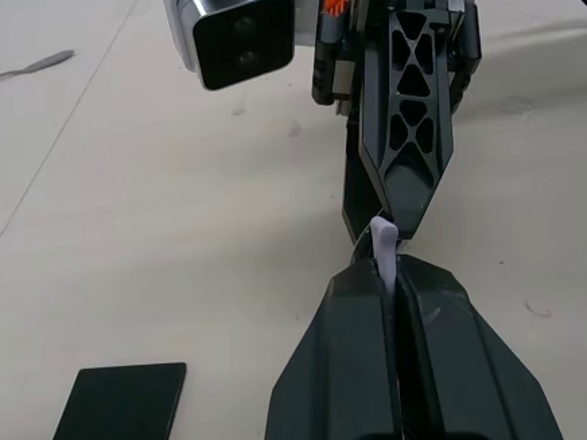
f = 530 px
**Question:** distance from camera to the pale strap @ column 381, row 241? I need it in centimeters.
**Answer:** 9.3

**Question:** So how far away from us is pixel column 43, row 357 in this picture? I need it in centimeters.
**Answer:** 28.5

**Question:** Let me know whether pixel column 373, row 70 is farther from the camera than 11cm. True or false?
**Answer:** True.

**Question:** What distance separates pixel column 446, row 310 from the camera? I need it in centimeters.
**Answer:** 7.2

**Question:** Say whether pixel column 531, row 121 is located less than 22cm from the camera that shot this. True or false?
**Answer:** False.

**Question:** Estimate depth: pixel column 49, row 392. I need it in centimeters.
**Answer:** 26.8

